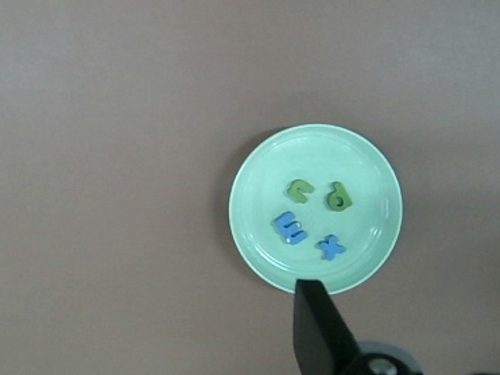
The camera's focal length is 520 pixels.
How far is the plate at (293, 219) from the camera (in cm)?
59.5
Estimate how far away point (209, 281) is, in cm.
63.0
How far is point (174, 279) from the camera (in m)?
0.63
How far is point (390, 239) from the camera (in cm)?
60.1
